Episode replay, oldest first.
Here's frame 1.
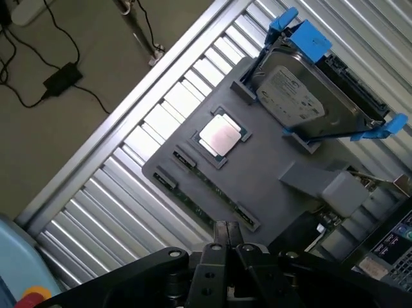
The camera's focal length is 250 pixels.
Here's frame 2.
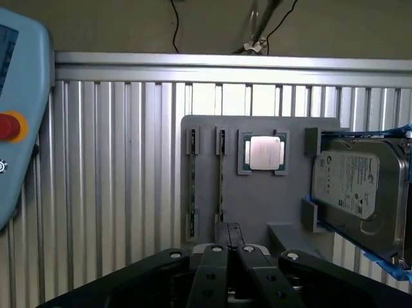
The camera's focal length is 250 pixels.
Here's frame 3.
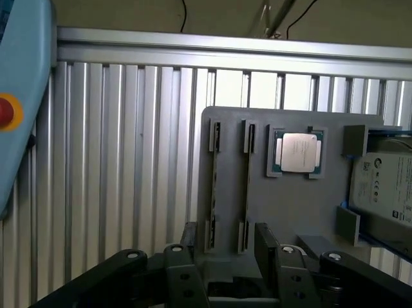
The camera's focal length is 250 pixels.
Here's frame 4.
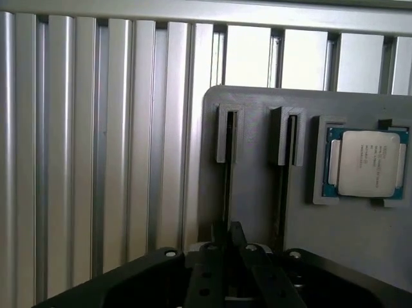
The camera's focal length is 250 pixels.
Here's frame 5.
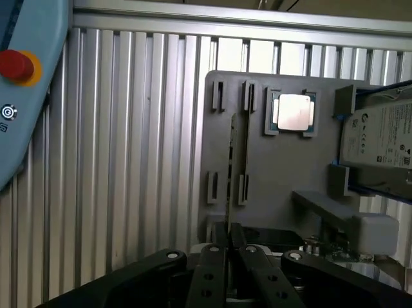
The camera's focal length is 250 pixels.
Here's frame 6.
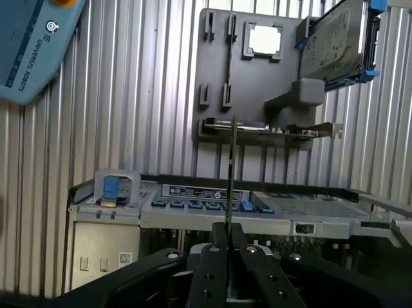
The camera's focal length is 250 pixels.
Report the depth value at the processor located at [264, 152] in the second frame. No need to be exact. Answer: Roughly 316 mm.
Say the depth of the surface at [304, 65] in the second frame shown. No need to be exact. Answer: Roughly 330 mm.
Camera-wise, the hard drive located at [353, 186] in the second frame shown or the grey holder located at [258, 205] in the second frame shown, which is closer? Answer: The hard drive.
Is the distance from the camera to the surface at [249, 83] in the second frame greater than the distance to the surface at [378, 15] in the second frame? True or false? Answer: False.
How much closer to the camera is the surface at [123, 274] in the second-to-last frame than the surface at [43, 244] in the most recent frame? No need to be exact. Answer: 324 mm.
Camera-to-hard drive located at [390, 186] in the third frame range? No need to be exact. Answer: Roughly 226 mm.
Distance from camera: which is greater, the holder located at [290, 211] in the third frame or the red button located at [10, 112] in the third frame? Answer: The holder.
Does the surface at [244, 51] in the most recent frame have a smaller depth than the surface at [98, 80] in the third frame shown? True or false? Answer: False.
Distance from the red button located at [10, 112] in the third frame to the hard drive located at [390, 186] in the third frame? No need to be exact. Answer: Roughly 356 mm.
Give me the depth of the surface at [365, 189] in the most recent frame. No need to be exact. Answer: Roughly 452 mm.
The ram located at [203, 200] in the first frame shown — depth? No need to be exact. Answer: Roughly 334 mm.
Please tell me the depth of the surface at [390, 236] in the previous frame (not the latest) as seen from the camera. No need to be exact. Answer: Roughly 183 mm.
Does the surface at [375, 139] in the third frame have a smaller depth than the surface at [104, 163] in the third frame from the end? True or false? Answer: False.
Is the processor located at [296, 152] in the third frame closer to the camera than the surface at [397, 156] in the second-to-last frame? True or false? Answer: False.
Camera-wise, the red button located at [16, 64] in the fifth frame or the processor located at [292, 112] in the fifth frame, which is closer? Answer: The red button.
